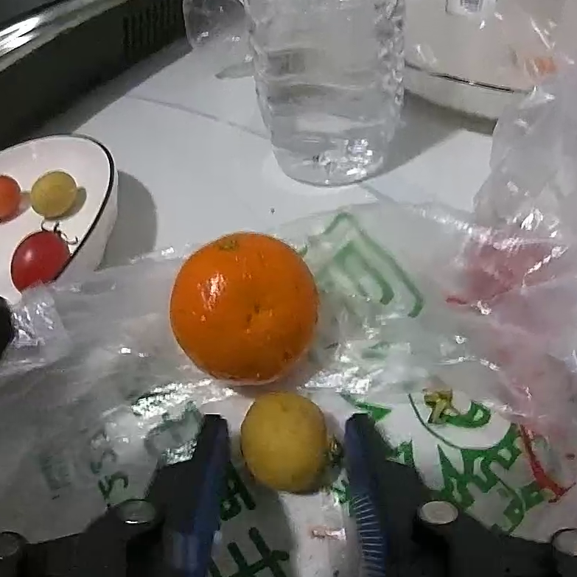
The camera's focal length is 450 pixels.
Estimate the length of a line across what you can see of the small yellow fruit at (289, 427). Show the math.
Real size: about 2.8 cm
Edge pixels: (289, 391), (289, 494)
Apparent size = 494 - 391 = 103 px
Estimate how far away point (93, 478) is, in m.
0.130
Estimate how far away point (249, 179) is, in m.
0.220
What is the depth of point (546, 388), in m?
0.093
